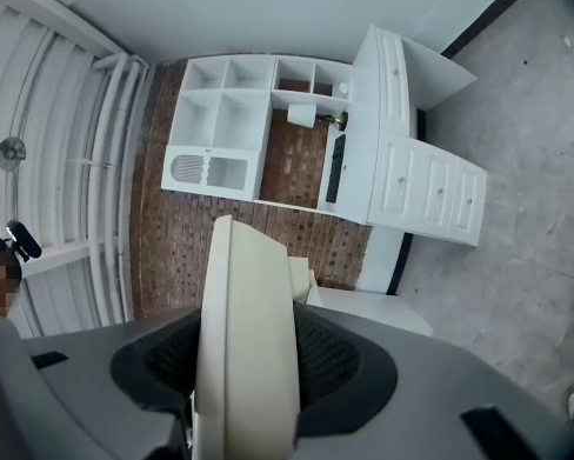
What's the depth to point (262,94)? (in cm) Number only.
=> 94.6
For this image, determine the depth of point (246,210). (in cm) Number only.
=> 135.0
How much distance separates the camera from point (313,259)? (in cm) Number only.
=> 142.3
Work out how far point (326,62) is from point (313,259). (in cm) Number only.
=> 141.4
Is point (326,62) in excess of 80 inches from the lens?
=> Nope.
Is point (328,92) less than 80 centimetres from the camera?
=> Nope.
